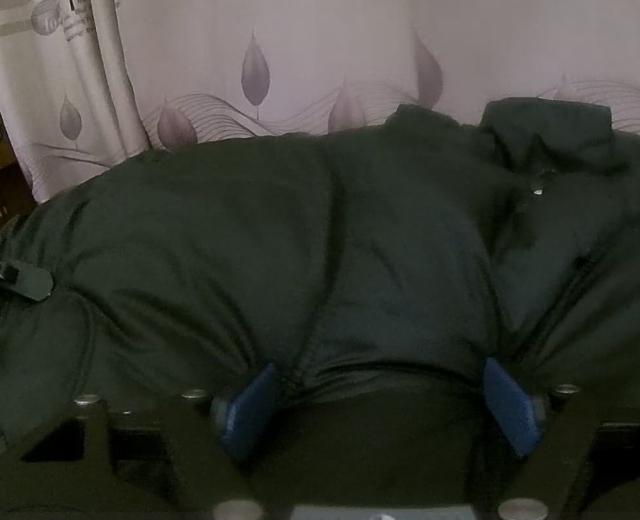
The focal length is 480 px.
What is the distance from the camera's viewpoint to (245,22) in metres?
0.460

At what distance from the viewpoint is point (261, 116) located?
1.721 feet

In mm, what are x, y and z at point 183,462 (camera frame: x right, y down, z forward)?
(-23, 32, 71)

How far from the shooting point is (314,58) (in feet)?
1.455

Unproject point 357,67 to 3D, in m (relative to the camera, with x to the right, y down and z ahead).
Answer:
(0.031, -0.177, 0.421)

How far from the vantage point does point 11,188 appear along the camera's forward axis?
795mm

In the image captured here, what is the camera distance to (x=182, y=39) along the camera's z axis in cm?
49.9

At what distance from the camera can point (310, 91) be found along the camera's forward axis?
18.48 inches

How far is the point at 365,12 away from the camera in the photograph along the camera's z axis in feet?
1.257

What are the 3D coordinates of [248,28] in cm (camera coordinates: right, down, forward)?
(-8.1, -23.9, 46.4)

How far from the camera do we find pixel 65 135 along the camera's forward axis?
0.799 m

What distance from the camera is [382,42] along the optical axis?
39.1 centimetres
